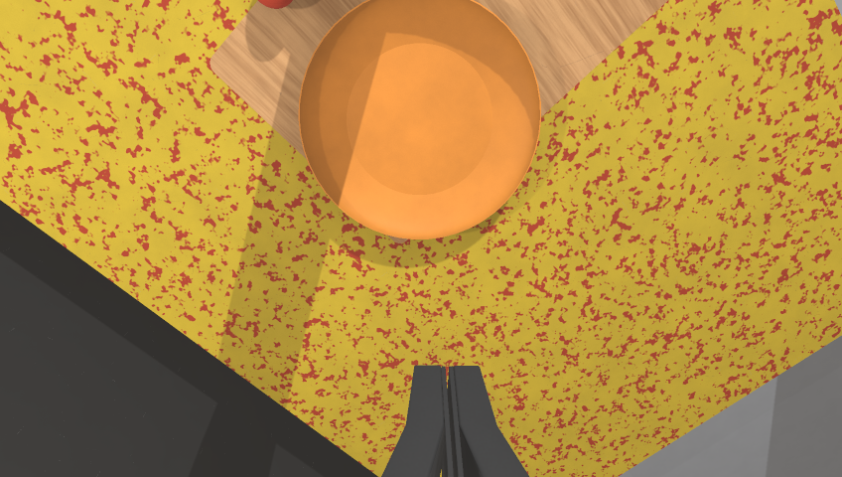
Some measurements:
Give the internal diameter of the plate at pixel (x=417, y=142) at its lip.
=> 0.227 metres.
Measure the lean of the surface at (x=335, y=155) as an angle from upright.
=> 68°.
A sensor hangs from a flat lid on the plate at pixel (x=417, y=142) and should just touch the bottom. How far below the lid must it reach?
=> 0.026 metres.
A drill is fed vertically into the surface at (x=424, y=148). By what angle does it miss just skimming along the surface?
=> 90°.
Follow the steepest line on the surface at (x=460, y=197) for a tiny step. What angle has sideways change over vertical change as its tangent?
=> 69°.
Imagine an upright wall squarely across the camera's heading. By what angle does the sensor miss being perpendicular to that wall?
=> 21°.
